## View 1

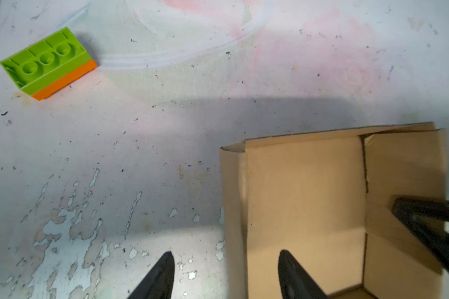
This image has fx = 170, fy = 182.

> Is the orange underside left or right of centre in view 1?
Left.
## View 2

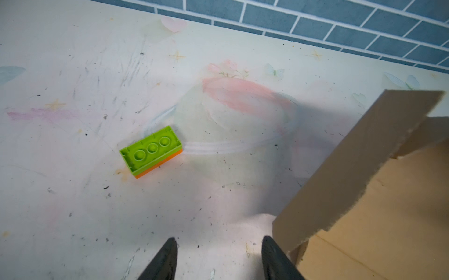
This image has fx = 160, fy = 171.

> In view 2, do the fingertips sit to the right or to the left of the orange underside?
Right.
